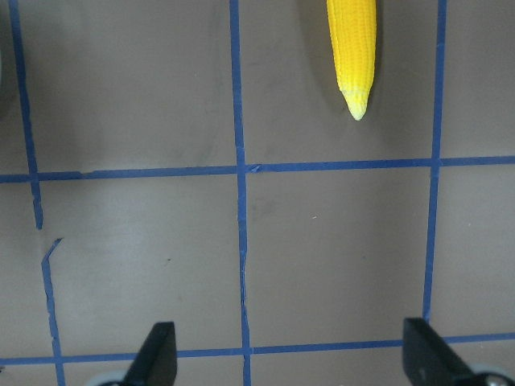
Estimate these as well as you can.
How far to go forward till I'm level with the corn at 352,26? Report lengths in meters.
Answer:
0.239 meters
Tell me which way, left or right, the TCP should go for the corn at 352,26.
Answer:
right
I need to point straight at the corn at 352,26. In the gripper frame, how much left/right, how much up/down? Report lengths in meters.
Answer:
right by 0.080 meters and up by 0.204 meters
